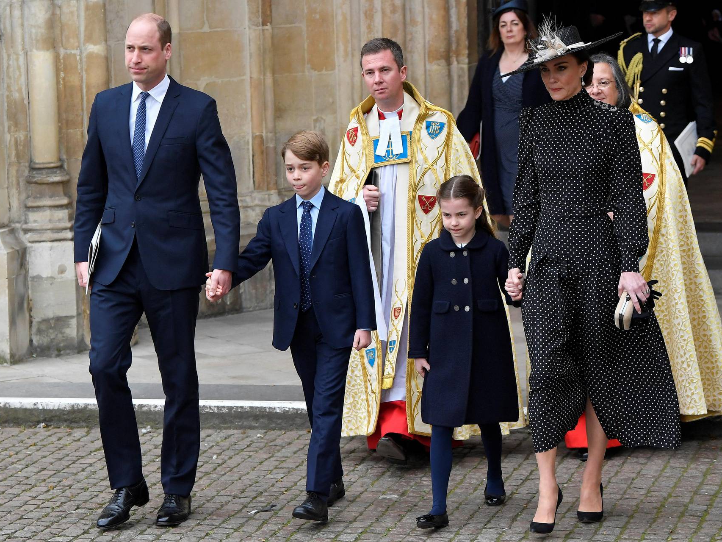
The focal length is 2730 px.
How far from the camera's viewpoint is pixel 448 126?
11756mm

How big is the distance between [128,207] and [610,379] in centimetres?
186

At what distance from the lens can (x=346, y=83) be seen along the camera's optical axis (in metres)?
18.8

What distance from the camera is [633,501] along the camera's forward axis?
406 inches

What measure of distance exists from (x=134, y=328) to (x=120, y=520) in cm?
77

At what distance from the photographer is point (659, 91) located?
50.8 ft

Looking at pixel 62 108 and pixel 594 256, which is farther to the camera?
pixel 62 108

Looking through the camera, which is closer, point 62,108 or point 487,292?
point 487,292

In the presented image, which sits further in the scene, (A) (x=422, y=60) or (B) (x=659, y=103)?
(A) (x=422, y=60)

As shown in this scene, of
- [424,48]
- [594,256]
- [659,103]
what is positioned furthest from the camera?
[424,48]

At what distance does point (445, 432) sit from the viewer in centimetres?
1001

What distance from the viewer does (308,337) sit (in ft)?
33.5

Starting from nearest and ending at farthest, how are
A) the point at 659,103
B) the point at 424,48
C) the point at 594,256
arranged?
the point at 594,256 → the point at 659,103 → the point at 424,48

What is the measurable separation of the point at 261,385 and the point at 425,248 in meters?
3.47

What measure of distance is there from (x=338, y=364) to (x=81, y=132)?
6.04 metres

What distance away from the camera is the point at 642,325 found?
969cm

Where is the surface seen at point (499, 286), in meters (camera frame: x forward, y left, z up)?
(10.36, -0.52, -0.06)

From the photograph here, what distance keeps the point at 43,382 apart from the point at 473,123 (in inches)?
105

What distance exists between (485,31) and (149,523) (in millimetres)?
9829

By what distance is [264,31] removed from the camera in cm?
1843

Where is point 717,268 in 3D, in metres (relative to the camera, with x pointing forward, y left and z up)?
(19.10, -2.49, 0.02)

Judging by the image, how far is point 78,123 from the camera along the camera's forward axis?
15758mm

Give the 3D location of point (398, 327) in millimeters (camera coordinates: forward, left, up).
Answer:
(11765, -160, -242)
